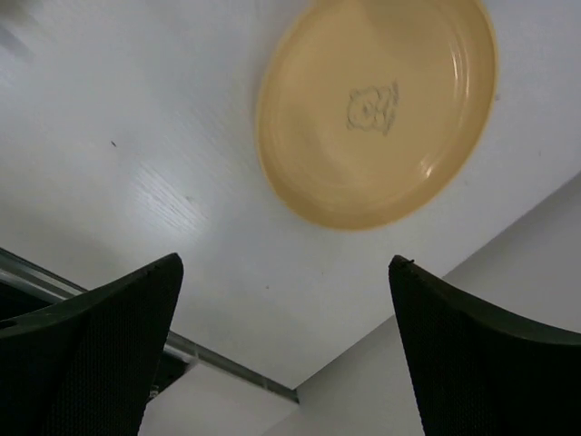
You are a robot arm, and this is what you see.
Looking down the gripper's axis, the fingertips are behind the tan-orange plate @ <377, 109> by 0.166 metres.
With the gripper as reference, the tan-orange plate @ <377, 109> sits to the right.
